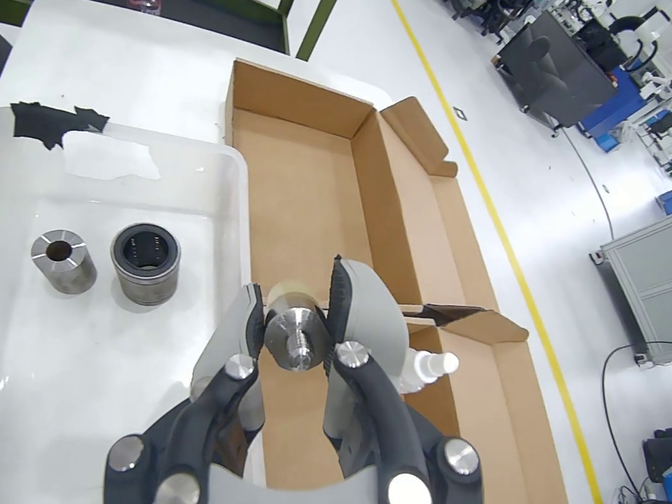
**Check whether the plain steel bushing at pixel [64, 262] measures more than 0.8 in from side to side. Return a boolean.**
true

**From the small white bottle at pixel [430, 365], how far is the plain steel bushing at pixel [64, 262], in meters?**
around 0.300 m

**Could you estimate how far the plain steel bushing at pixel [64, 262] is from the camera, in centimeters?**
around 23.8 cm

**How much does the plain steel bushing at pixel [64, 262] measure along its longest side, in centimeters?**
around 5.8 cm

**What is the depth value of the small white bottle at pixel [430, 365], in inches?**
around 9.6 in

